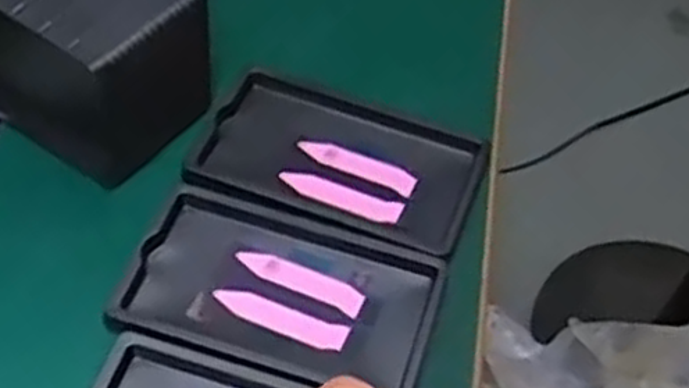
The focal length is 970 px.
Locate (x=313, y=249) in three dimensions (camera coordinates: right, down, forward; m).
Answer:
(-0.017, 0.031, 0.534)

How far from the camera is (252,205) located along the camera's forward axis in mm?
548

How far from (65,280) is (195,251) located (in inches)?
2.72

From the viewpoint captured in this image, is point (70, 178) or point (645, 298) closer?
point (70, 178)

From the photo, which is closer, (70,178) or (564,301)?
(70,178)

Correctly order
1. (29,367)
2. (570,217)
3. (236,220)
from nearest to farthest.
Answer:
1. (29,367)
2. (236,220)
3. (570,217)

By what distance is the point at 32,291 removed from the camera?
0.500 m

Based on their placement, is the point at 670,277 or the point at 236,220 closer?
the point at 236,220

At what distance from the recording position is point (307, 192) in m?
0.561

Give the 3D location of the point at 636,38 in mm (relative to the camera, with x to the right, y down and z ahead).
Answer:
(509, -271, 1698)

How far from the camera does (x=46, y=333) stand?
19.13 inches

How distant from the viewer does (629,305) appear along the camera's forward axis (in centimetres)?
137.5

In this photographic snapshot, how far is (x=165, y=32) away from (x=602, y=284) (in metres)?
0.982

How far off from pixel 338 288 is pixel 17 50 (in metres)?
0.214

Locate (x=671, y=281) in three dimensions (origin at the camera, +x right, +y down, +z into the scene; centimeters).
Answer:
(47.1, 12.6, 139.7)

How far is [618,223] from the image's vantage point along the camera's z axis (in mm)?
1458

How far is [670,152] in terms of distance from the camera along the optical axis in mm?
1327

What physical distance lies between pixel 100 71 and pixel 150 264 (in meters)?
0.105

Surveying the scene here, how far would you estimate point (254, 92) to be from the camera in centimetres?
59.3

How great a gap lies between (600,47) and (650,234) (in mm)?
533

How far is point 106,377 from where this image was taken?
0.461 metres

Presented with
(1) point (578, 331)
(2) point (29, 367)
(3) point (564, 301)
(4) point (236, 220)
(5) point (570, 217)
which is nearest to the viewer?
(2) point (29, 367)

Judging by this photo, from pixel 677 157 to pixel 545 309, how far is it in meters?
0.276
